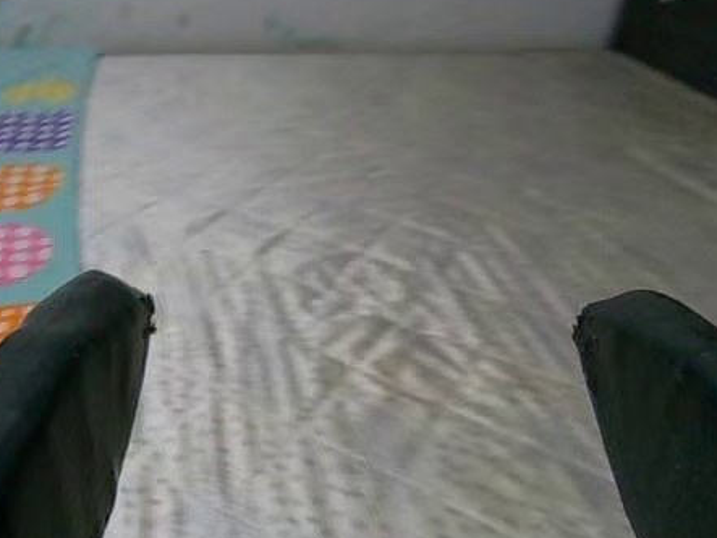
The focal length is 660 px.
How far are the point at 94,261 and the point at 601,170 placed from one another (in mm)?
763

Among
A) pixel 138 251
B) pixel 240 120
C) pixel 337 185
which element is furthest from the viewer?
pixel 240 120

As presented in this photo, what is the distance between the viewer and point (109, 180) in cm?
86.2

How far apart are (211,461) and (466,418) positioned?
0.730ft

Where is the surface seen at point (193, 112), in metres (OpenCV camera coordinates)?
(-0.272, -0.256, 1.071)

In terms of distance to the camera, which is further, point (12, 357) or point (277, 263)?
point (277, 263)

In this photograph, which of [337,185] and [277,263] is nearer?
[277,263]

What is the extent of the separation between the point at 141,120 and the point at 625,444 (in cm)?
103.9

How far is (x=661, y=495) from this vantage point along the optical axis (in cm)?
8.5

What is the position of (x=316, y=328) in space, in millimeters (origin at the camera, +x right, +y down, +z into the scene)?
(-43, 59, 661)

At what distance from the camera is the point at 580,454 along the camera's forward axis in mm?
563

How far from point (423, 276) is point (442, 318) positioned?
7.4 centimetres

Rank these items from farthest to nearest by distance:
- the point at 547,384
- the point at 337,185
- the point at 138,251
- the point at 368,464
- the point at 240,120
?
the point at 240,120 > the point at 337,185 > the point at 138,251 > the point at 547,384 > the point at 368,464

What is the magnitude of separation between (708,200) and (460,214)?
40.2 cm

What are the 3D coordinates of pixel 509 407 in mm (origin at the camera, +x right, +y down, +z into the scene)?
(134, 124, 598)

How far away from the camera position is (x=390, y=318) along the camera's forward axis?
0.687 meters

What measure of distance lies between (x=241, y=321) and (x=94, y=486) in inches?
23.04

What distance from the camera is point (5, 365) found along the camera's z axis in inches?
2.58

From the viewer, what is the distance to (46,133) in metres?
0.946

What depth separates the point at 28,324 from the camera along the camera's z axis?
0.073 metres

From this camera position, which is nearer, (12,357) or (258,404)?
(12,357)

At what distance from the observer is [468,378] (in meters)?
0.625

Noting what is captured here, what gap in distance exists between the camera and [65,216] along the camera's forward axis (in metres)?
0.777
